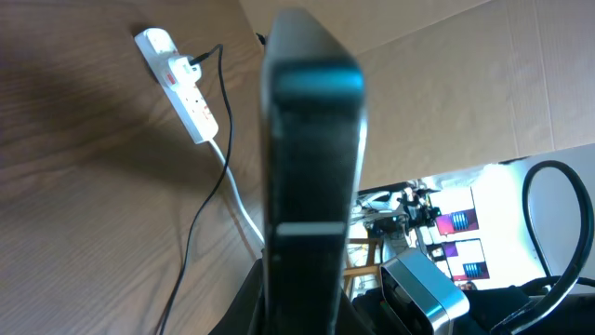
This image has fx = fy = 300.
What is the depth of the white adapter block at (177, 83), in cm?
48.8
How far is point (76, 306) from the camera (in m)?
0.338
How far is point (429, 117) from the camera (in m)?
0.830
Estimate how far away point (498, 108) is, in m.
0.758
